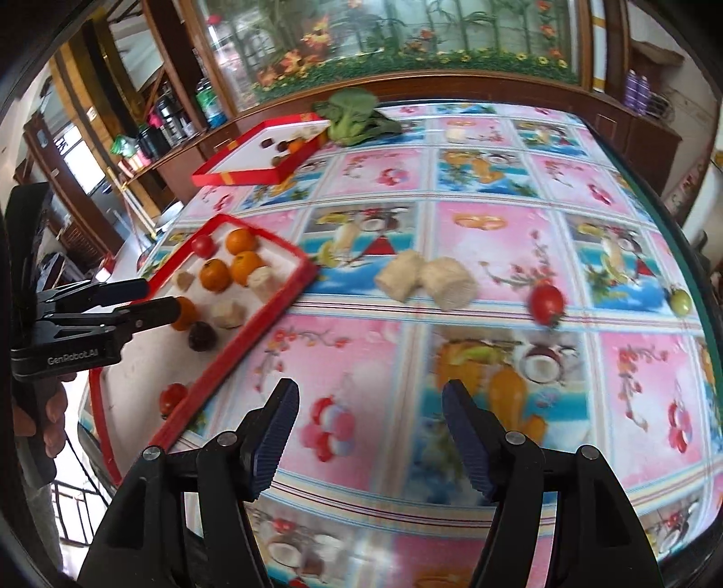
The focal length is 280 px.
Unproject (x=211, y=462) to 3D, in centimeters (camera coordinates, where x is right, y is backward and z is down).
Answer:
(-4.5, -6.1, 4.2)

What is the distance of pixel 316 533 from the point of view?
132 millimetres

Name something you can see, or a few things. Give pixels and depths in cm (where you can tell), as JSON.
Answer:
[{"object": "small green fruit", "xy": [680, 301]}, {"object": "tabletop", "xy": [497, 226], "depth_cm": 24.4}, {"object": "loose tomato", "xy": [547, 303], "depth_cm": 16.7}]

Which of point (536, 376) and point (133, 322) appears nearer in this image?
point (133, 322)

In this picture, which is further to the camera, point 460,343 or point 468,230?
point 468,230

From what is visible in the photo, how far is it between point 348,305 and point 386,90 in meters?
1.213

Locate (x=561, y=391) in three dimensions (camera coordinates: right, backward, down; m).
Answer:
(0.133, -0.153, 0.055)

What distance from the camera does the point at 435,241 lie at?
24.8cm

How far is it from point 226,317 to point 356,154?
31.5cm

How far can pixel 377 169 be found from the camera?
0.344 m

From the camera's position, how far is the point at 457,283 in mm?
186

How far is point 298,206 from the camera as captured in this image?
1.075ft

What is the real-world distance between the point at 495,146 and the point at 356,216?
257 millimetres

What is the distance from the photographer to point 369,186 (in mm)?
321

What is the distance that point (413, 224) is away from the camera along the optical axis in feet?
0.877

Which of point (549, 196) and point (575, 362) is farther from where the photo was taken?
point (549, 196)

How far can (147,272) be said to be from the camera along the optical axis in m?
0.335

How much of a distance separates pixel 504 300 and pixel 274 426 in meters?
0.188
